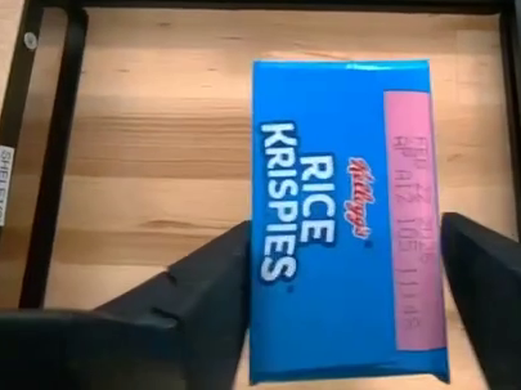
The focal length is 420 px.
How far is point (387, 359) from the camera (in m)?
0.086
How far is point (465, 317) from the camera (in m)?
0.091
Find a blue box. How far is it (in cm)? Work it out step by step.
Position in the image: (347, 321)
Endpoints: (252, 222), (438, 221)
Span in pixels = sqrt((438 - 252)^2 + (222 - 221)^2) = 186 px
Actual span: about 4.1 cm
Distance from the camera = focal length * actual span / span in pixels = 420 * 4.1 / 186 = 9.3 cm
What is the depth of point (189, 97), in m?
0.231
